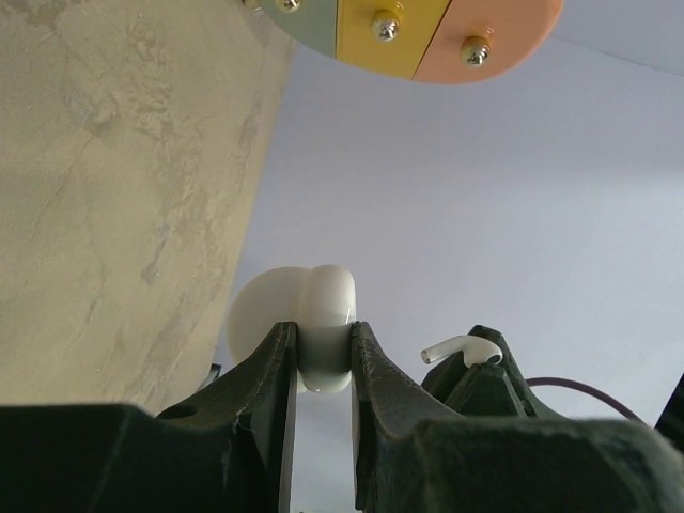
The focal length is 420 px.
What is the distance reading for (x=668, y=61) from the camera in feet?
2.270

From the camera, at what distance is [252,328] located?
161 mm

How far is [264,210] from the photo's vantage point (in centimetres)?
72.5

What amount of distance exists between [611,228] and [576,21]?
1.202 ft

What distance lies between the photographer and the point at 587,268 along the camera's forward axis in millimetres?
785

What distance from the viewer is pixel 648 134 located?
0.750m

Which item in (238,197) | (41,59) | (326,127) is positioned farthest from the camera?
(326,127)

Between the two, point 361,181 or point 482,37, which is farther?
point 361,181

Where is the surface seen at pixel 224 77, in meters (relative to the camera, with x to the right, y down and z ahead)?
(-0.118, -0.176, 0.399)

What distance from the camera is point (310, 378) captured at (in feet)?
0.463

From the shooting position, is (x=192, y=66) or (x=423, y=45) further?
(x=423, y=45)

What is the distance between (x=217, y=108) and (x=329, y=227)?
14.07 inches

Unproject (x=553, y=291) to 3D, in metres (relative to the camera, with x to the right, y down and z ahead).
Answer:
(0.392, 0.059, 0.788)

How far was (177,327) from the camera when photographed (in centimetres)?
48.0

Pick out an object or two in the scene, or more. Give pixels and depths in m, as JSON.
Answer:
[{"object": "white charging case", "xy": [326, 300], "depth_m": 0.141}]

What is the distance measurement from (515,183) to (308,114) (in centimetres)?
38.8

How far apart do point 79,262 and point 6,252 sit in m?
0.059

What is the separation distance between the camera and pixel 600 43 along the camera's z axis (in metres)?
0.692
